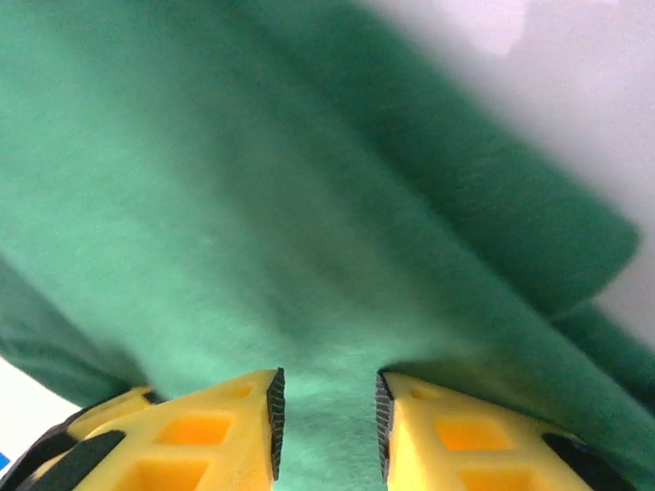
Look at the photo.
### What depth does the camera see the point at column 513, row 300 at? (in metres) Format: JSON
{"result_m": 0.069}

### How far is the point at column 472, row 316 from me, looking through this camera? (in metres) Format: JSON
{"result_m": 0.073}

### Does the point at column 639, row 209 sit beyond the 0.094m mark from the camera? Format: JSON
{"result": false}

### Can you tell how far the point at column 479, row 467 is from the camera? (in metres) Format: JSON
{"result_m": 0.057}

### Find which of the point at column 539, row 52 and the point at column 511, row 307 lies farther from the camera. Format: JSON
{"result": "point at column 511, row 307"}

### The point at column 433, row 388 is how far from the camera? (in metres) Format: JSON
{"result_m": 0.079}

